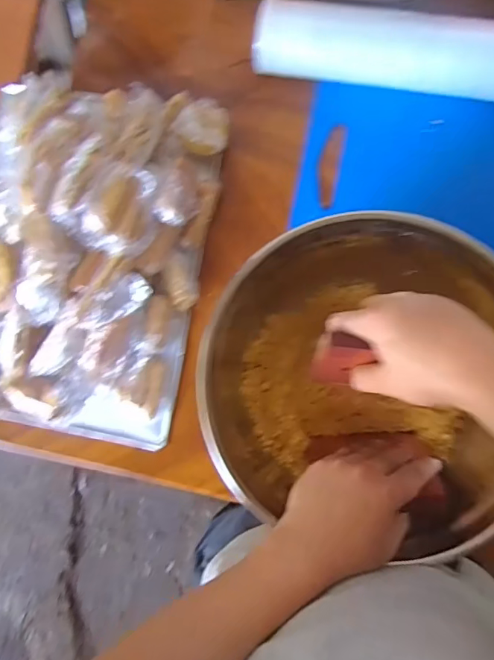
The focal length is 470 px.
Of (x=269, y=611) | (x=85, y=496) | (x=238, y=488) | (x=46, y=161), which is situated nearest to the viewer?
(x=269, y=611)

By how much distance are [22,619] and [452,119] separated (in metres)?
1.546

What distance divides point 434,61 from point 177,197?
14.02 inches

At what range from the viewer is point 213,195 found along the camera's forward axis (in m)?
0.600

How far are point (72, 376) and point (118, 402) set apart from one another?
0.209 feet

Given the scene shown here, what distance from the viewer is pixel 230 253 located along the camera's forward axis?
60.8cm

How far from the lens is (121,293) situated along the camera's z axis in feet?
1.715

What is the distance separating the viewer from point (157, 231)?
547 mm

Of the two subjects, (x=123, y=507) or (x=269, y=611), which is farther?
(x=123, y=507)

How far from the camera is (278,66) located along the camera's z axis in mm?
582

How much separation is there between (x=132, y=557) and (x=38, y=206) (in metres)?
1.150

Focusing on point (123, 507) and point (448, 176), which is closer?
point (448, 176)

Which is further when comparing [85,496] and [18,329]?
[85,496]

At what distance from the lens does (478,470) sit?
1.691 feet

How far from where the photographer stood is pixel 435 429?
530 millimetres

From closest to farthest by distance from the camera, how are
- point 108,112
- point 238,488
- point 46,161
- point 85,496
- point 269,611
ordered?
point 269,611
point 238,488
point 46,161
point 108,112
point 85,496

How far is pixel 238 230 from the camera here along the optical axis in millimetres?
606

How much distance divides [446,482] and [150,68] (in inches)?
26.49

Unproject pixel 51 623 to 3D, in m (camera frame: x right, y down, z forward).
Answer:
(-0.537, 0.793, 1.330)

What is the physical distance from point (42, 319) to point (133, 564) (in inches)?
41.59

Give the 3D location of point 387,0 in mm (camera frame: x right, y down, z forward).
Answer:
(181, -430, 596)

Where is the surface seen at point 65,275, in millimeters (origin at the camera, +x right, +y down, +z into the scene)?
(-210, -65, 536)

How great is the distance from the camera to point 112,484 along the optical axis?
135.8 cm
